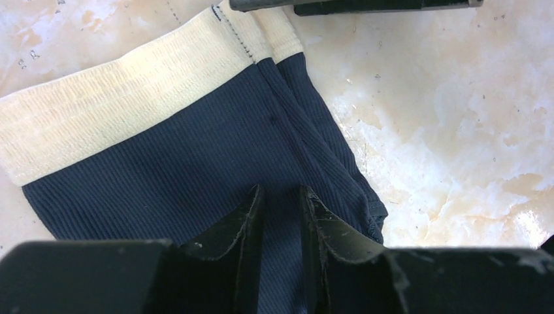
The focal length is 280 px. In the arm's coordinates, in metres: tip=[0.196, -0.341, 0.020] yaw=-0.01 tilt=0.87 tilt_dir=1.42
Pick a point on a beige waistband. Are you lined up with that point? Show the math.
Beige waistband: pixel (74, 114)
Where the gripper would land if lowered straight down: (281, 193)
Offset right in the picture ≈ -0.099 m
Offset up in the picture ≈ 0.039 m
Picture right, in the arm's axes = (cos(yaw), sin(yaw)) = (cos(-0.01), sin(-0.01)) = (1.000, -0.010)
Picture up, in the arm's axes = (-sin(yaw), cos(yaw)) = (0.010, 1.000)
Move = offset right × picture right + offset up × picture up = -0.099 × (1.000, -0.010) + 0.039 × (0.010, 1.000) = (-0.099, 0.040) m
Goal = tip + move = (0.196, -0.341) + (-0.099, 0.040) = (0.097, -0.301) m
Length of the move = √((-0.099)² + 0.040²) = 0.107 m
Lined up (within 0.02 m)? 0.107 ≥ 0.02, so no
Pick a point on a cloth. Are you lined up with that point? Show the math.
Cloth: pixel (143, 140)
Where the gripper would land if lowered straight down: (281, 193)
Offset right in the picture ≈ -0.067 m
Offset up in the picture ≈ 0.027 m
Picture right, in the arm's axes = (cos(yaw), sin(yaw)) = (cos(-0.01), sin(-0.01)) = (1.000, -0.010)
Picture up, in the arm's axes = (-sin(yaw), cos(yaw)) = (0.010, 1.000)
Move = offset right × picture right + offset up × picture up = -0.067 × (1.000, -0.010) + 0.027 × (0.010, 1.000) = (-0.067, 0.028) m
Goal = tip + move = (0.196, -0.341) + (-0.067, 0.028) = (0.129, -0.313) m
Length of the move = √((-0.067)² + 0.028²) = 0.073 m
Lined up (within 0.02 m)? 0.073 ≥ 0.02, so no
